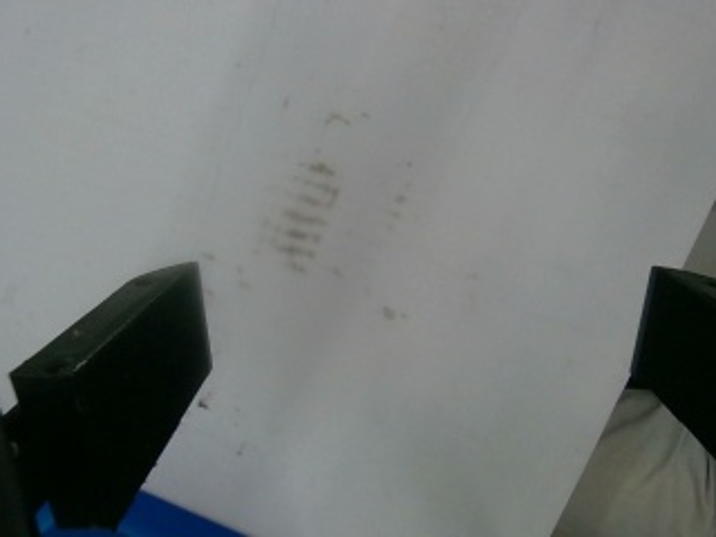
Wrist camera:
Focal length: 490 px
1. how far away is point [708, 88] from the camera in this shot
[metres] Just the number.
0.287
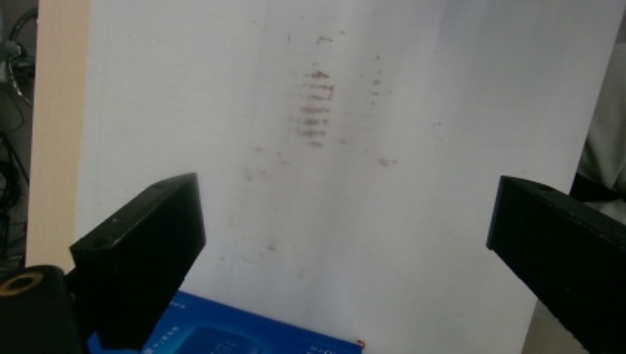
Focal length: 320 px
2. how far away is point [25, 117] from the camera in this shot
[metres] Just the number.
1.203
